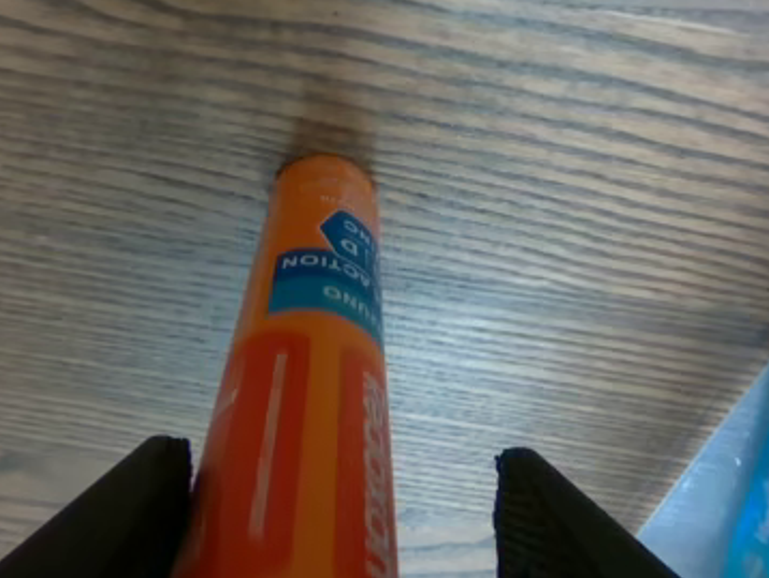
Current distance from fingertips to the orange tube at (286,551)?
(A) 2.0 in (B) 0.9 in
B

